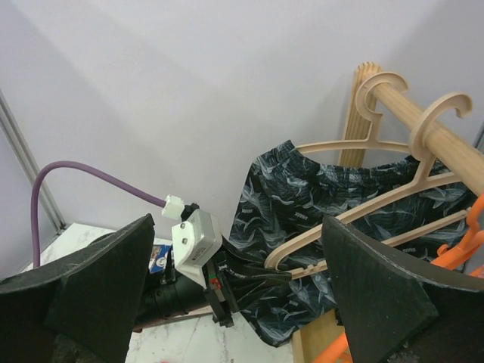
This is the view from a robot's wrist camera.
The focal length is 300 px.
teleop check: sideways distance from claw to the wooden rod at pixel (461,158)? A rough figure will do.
21 cm right
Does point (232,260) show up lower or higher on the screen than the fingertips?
lower
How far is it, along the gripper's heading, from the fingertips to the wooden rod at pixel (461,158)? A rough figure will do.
11 cm
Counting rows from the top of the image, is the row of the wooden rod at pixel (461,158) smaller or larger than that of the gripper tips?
smaller
